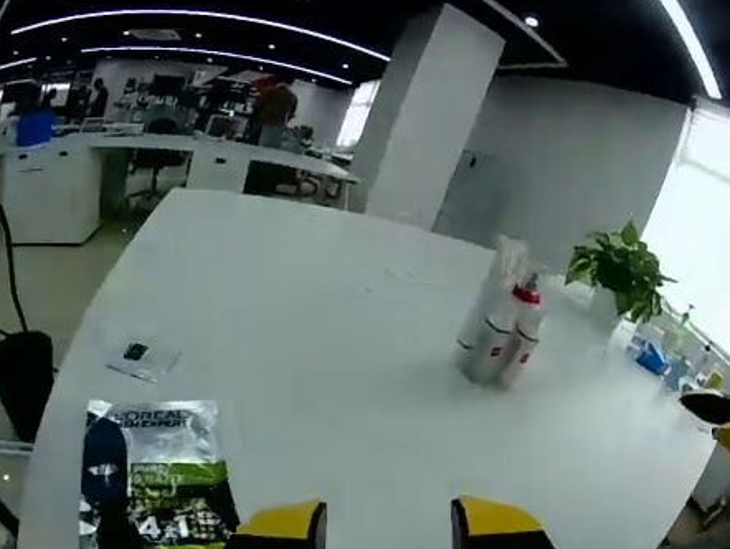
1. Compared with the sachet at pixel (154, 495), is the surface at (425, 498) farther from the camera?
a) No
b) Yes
b
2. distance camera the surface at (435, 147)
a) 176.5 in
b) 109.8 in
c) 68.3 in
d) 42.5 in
b
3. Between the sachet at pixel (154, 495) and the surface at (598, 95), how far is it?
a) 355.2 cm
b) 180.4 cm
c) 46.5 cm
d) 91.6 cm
a
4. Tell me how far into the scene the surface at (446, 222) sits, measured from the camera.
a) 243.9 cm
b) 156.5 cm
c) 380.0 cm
c
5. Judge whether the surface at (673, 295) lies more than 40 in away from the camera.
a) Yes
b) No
a
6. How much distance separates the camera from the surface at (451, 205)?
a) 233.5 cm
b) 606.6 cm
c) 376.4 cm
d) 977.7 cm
c
